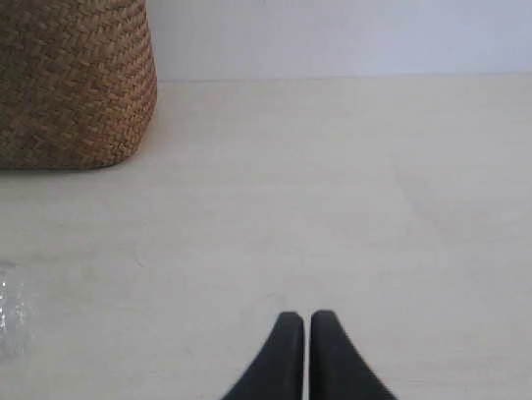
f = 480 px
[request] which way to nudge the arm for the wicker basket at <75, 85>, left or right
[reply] left
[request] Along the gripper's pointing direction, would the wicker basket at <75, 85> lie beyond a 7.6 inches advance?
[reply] yes
